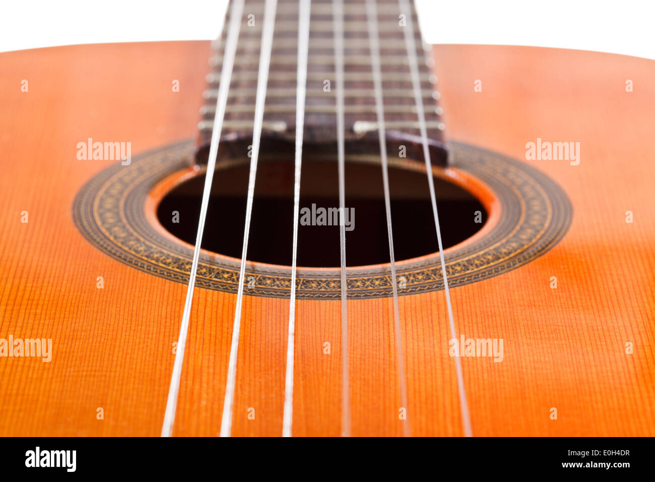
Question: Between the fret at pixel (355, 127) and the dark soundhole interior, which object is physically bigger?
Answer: The dark soundhole interior

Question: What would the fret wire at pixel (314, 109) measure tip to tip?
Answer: 6.2 centimeters

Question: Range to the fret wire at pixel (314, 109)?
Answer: 31.4 centimeters

